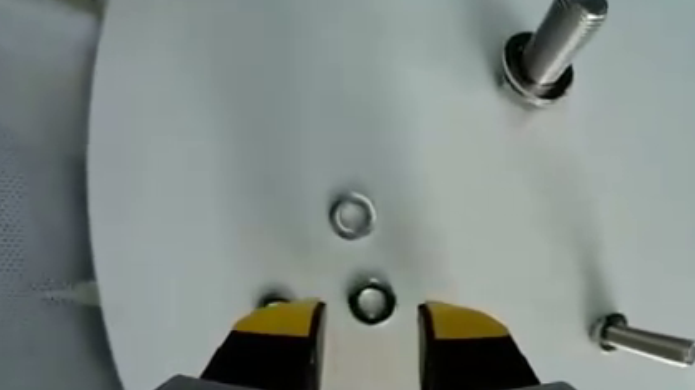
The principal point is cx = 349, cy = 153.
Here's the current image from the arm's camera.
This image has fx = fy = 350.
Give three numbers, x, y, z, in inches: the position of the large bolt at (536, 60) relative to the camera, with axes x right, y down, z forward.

2.9, -1.4, 5.0

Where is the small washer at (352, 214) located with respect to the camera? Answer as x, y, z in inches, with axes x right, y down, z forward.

-0.1, 1.0, 5.7

